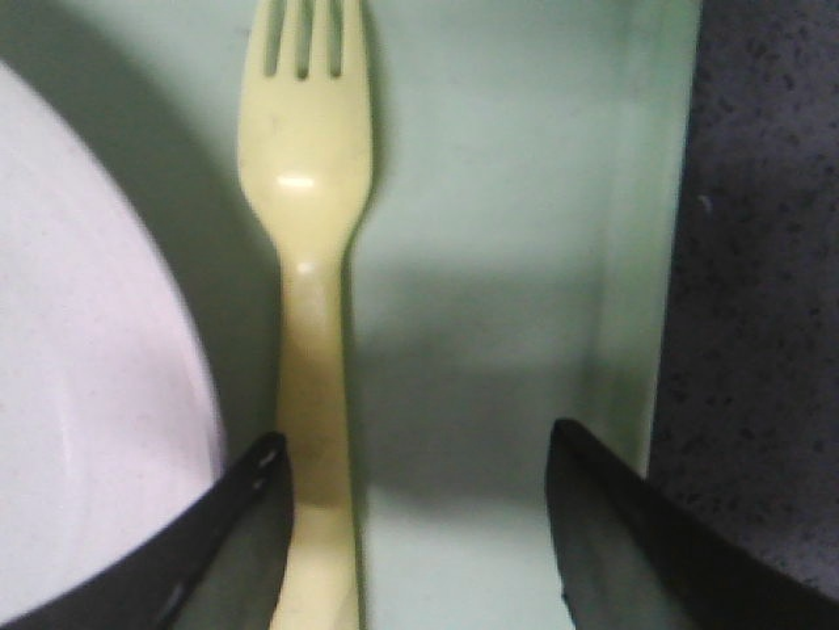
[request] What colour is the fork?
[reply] The fork is yellow.
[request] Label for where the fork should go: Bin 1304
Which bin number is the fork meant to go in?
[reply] Bin 1304
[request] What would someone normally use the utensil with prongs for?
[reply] Eating food
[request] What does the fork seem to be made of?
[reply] The fork seems to be made of plastic.
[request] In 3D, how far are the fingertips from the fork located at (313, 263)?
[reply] around 1.8 inches
